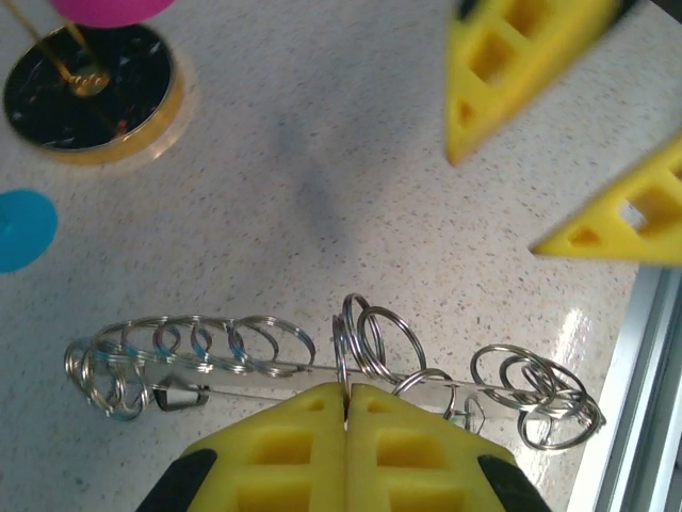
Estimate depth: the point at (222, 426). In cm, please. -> 29.0 centimeters or so.
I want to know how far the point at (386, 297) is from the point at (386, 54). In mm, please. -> I get 240 millimeters.
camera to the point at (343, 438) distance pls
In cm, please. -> Looks like 6.7 centimeters.
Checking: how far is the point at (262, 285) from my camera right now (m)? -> Around 0.324 meters.
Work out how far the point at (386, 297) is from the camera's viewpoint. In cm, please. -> Roughly 31.9 centimeters from the viewpoint.
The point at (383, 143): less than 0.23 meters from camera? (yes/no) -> No
